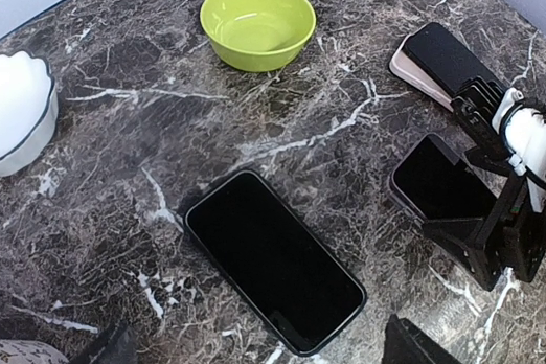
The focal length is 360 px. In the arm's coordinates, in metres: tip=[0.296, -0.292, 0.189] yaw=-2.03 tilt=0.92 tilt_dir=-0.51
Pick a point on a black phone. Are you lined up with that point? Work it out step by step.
Black phone: pixel (274, 260)
Going straight down, the gripper lands at: (245, 339)
Gap right in the image ≈ 0.022 m
Gap up in the image ≈ 0.061 m
Image right, in the arm's axes = (cos(yaw), sin(yaw)) = (cos(-2.03), sin(-2.03)) = (-0.443, -0.896)
Image up, in the arm's axes = (-sin(yaw), cos(yaw)) = (0.896, -0.443)
Move = gap right × image right + gap up × image up = 0.022 × (-0.443, -0.896) + 0.061 × (0.896, -0.443) = (0.045, -0.047) m
Goal = tip + move = (0.296, -0.292) + (0.045, -0.047) = (0.341, -0.339) m
Distance to move = √(0.045² + (-0.047)²) = 0.065 m
Lined up (within 0.02 m)? 0.065 ≥ 0.02, so no
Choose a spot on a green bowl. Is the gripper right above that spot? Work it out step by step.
Green bowl: pixel (258, 25)
Going straight down, the gripper lands at: (245, 339)
Gap right in the image ≈ 0.015 m
Gap up in the image ≈ 0.306 m
Image right, in the arm's axes = (cos(yaw), sin(yaw)) = (cos(-2.03), sin(-2.03)) = (-0.443, -0.896)
Image up, in the arm's axes = (-sin(yaw), cos(yaw)) = (0.896, -0.443)
Move = gap right × image right + gap up × image up = 0.015 × (-0.443, -0.896) + 0.306 × (0.896, -0.443) = (0.268, -0.149) m
Goal = tip + move = (0.296, -0.292) + (0.268, -0.149) = (0.564, -0.441) m
Distance to move = √(0.268² + (-0.149)²) = 0.307 m
Lined up (within 0.02 m)? 0.307 ≥ 0.02, so no
